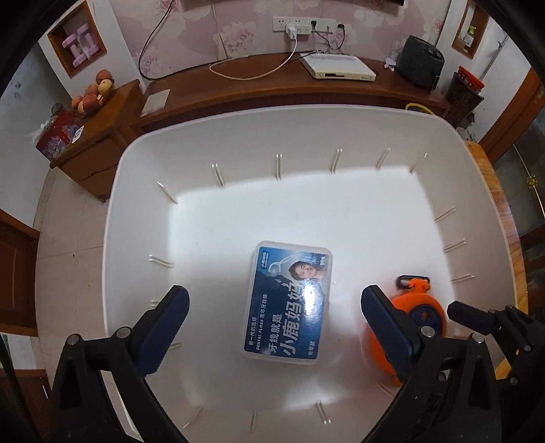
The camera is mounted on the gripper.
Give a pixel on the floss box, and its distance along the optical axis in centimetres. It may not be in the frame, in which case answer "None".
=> (x=290, y=303), 13.8 cm
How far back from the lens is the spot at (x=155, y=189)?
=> 16.8 cm.
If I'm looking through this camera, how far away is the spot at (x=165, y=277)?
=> 16.6 cm.
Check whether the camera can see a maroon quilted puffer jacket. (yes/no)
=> No.
